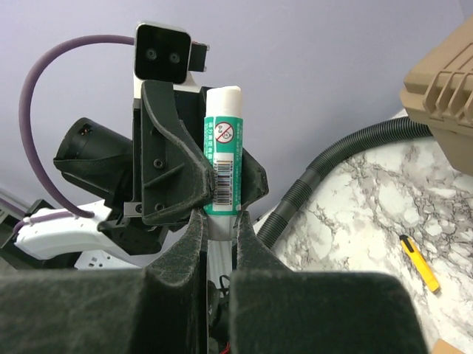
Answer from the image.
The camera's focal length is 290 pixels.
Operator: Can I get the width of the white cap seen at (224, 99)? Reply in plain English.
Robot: I'd estimate 17 millimetres.
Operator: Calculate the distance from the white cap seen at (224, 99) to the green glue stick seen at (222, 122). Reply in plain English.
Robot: Somewhere around 10 millimetres.
